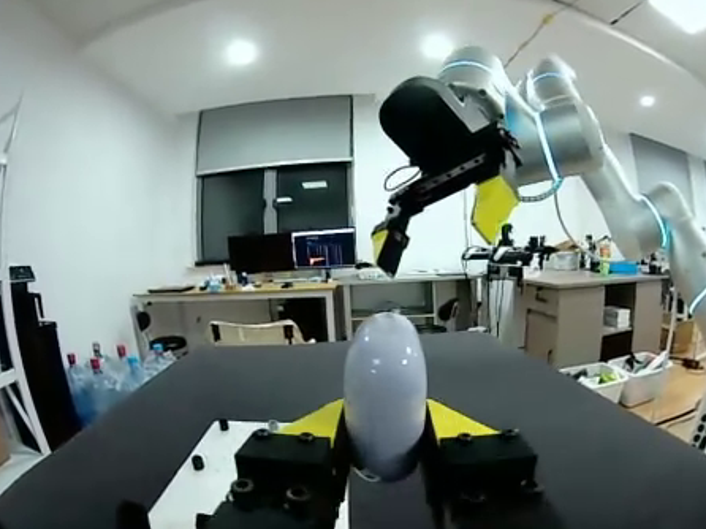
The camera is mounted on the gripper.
> depth of the spot at 129,458
(Unit: feet)
0.8
> I'd like the distance from the camera to the spot at 209,114. (Unit: feet)
9.9
> Distance from camera to the spot at 190,247 minus distance to the spot at 613,488: what is it in feet?
9.4
> What is the depth value of the spot at 423,502 in feet?
0.7
> Between the spot at 190,247 and the spot at 187,113, how far is it in feet?
4.6
> Which of the spot at 208,89 and the spot at 187,113 is the camera farther from?
spot at 187,113
> How far is the spot at 208,89 to the spot at 423,502 in feet?
10.4
